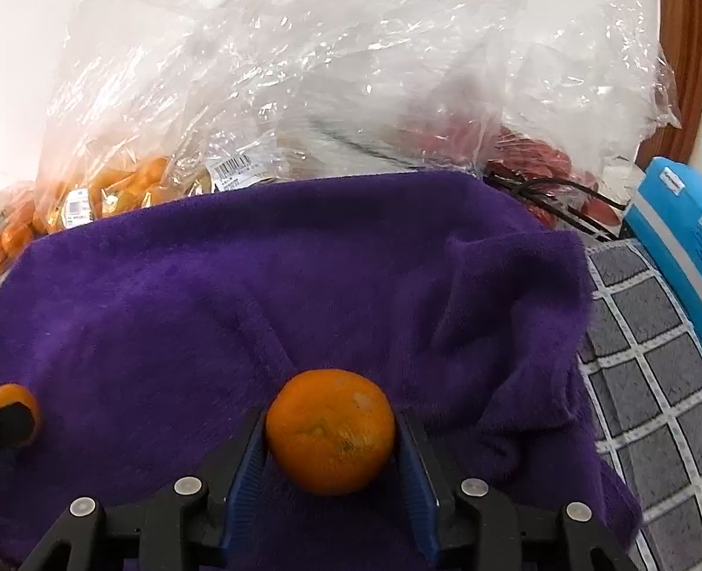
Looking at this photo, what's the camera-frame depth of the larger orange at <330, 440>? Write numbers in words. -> three inches
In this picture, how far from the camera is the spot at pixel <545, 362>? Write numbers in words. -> four inches
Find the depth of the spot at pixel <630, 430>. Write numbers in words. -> five inches
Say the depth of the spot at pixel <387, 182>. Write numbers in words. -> eight inches
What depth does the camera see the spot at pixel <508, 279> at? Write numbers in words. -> five inches
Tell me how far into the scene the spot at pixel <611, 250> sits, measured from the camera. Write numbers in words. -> seven inches
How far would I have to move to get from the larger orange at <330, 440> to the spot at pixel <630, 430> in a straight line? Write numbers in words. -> five inches
